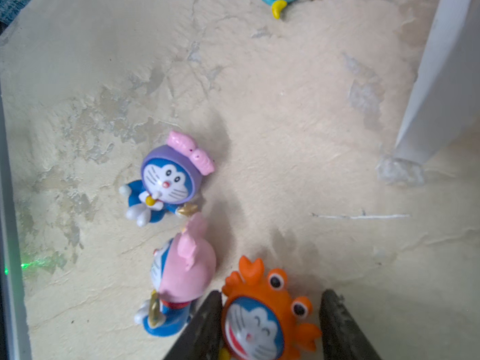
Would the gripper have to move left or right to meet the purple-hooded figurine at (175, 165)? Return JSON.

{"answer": "left"}

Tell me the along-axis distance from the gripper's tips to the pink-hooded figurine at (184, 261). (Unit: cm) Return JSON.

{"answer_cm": 1.0}

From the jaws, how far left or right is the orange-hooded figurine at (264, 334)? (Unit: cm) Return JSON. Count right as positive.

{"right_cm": -0.2}

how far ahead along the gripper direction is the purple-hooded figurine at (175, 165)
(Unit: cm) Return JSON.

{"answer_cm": 3.8}

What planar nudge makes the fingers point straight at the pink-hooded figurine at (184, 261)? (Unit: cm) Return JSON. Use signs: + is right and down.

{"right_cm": -3.6, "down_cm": -1.4}

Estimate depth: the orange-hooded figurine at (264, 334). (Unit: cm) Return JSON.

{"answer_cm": 8.0}

